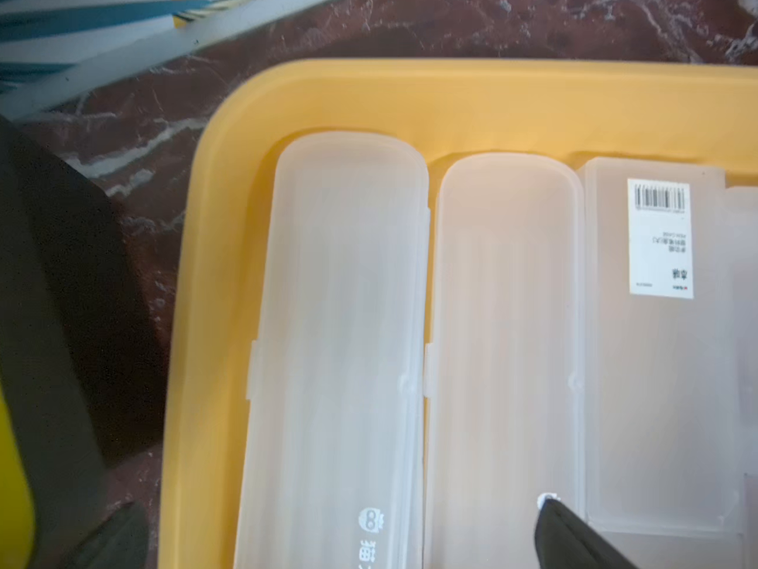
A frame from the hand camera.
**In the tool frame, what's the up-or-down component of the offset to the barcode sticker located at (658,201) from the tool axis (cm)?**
up: 3.7 centimeters

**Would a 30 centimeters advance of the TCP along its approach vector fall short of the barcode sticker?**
no

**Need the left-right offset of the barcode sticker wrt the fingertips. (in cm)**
right: 16.1 centimeters

